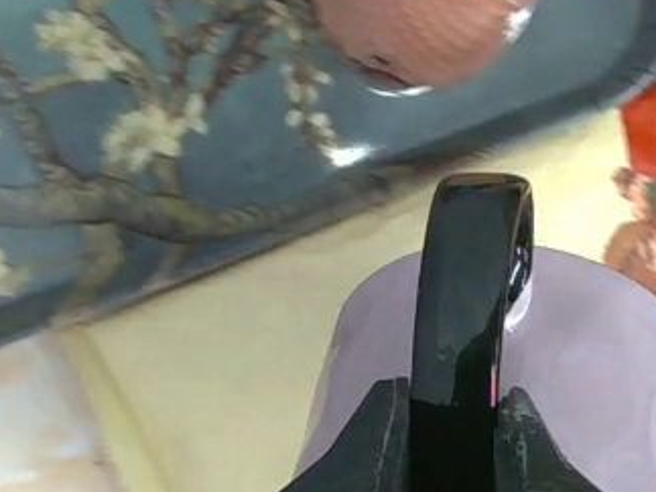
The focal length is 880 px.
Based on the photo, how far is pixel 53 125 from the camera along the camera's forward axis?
29.2 centimetres

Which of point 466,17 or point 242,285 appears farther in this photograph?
point 242,285

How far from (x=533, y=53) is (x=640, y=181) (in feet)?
0.186

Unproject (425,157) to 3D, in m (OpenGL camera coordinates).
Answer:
(0.033, 0.029, -0.289)

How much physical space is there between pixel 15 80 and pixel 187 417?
11.8 centimetres

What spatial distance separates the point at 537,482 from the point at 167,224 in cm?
21.5

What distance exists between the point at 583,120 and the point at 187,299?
13.9 cm

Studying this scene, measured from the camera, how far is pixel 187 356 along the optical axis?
28.2 cm

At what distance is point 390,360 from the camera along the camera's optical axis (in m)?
0.167

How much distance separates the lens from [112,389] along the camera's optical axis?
28.6cm

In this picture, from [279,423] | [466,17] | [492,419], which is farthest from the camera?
[279,423]

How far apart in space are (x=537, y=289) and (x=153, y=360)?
15.2cm

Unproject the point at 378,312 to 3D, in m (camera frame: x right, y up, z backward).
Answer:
(0.010, -0.013, -0.169)

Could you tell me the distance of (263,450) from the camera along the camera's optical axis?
0.278 metres

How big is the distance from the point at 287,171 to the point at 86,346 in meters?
0.084

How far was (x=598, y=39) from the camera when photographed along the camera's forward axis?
0.966 feet

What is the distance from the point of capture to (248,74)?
11.52 inches

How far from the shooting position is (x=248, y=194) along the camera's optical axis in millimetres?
295

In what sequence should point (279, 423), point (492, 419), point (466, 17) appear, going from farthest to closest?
point (279, 423) → point (466, 17) → point (492, 419)

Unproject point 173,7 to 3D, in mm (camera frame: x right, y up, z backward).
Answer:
(-47, 75, -291)

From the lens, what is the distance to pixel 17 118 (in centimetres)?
29.2

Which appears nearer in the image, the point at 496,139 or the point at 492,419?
the point at 492,419

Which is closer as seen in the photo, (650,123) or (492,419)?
(492,419)
